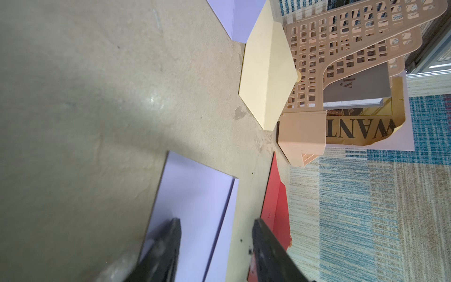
Would it be wrong to say the gripper is to the left of the cream envelope at (268,72) in the wrist camera image?
Answer: No
In a coordinate system for this image where y increases upward, would the lilac envelope at (237,13) get a lower y value than the cream envelope at (268,72)?
Answer: No
Reading the photo as a north-up map, which of the cream envelope at (268,72) or the lilac envelope at (237,13) would you reach first when walking in from its southern edge?
Answer: The cream envelope
Would the lilac envelope at (237,13) need a longer hook than the cream envelope at (268,72) to pull it in to the camera?
Answer: No
